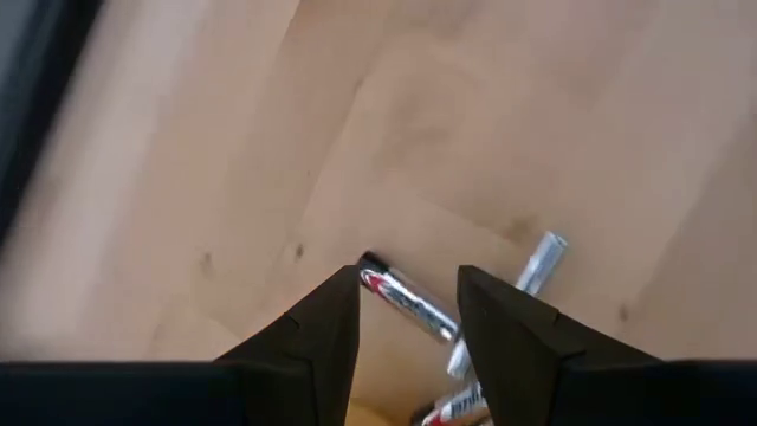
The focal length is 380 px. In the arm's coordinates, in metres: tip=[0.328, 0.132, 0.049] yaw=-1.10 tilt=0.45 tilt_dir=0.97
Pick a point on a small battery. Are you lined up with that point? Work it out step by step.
Small battery: pixel (387, 283)
Going straight down, the gripper lands at: (436, 266)
Gap right in the picture: about -0.022 m
Gap up in the picture: about -0.007 m
Picture right, in the arm's axes = (cos(yaw), sin(yaw)) = (cos(-1.10), sin(-1.10)) = (0.454, -0.891)
Picture up, in the arm's axes = (-sin(yaw), cos(yaw)) = (0.891, 0.454)
Move = gap right * picture right + gap up * picture up = -0.022 * (0.454, -0.891) + (-0.007) * (0.891, 0.454) = (-0.016, 0.016) m
New position = tip + move = (0.328, 0.132) + (-0.016, 0.016) = (0.312, 0.148) m
Distance to move = sqrt((-0.016)^2 + 0.016^2) = 0.023 m
Lined up (within 0.02 m)? 0.023 >= 0.02, so no
